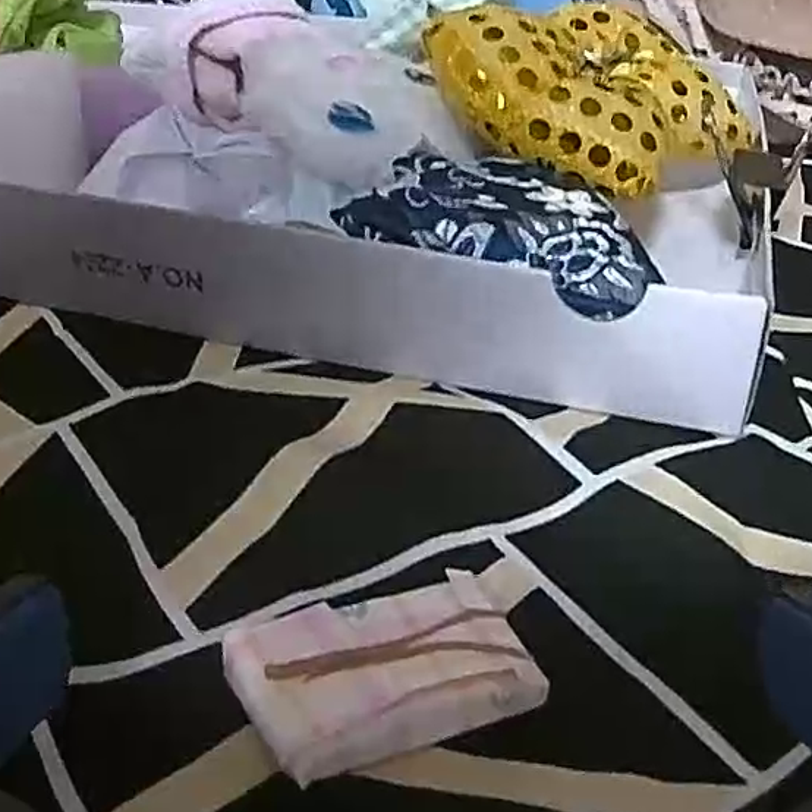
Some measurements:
(1) Splitting the image down the middle, would the left piece hold less or more of the gold sequin bow than the right piece?
a) more b) less
Solution: b
(2) Drag the gold sequin bow horizontally toward the nearest side edge of the frame. Which of its sides is at the back, right or left?
a) right b) left
Solution: b
